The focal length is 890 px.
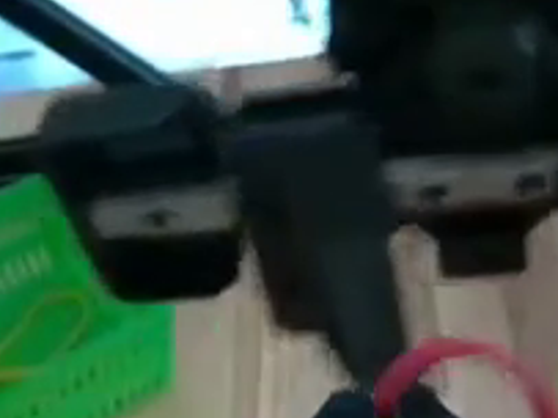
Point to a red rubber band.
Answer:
[474,372]

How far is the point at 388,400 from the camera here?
97mm

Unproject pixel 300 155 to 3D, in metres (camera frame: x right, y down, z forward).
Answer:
(0.004, -0.010, 0.167)

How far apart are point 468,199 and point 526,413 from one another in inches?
8.60

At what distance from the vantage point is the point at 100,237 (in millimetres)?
206

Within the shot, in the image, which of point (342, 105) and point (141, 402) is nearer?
point (342, 105)

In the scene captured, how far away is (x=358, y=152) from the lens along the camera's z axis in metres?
0.165

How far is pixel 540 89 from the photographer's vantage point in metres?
0.179

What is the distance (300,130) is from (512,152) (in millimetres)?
47

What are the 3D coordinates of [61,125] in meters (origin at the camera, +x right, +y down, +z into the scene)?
(-0.045, -0.017, 0.188)

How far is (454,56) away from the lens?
18.3cm

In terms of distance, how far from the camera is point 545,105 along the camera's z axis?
0.179 meters

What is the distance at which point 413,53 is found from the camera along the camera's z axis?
185 mm

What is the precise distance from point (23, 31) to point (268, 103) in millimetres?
358

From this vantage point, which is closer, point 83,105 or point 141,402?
point 83,105

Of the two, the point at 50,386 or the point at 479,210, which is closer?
the point at 479,210

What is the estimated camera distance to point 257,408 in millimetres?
403
